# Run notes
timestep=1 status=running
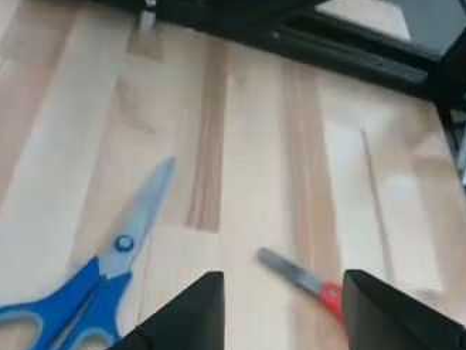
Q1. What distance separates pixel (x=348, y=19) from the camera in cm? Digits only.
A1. 52.4

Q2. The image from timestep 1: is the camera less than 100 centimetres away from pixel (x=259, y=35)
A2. yes

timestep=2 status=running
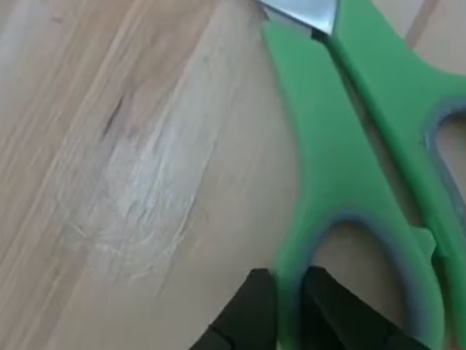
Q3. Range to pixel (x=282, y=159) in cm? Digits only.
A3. 8.4

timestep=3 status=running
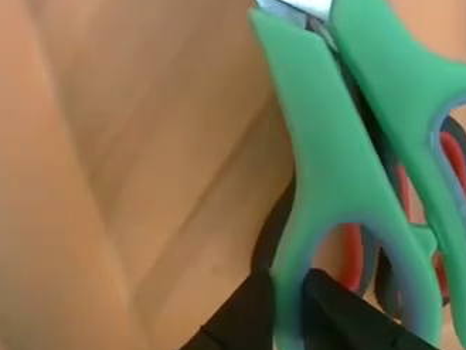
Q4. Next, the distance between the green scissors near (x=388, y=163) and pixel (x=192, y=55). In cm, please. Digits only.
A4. 6.3

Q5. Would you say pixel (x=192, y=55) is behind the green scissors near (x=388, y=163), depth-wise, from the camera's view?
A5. yes

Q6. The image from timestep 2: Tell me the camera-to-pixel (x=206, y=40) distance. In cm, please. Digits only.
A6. 8.6

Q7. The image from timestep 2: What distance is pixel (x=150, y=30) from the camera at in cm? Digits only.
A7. 8.6

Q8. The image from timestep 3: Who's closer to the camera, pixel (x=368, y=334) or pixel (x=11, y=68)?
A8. pixel (x=368, y=334)

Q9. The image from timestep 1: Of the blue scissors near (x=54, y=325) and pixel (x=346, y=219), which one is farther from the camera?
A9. pixel (x=346, y=219)

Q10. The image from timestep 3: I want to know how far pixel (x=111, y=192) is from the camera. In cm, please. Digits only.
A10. 13.8

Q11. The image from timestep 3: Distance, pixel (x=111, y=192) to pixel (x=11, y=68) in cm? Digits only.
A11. 4.2

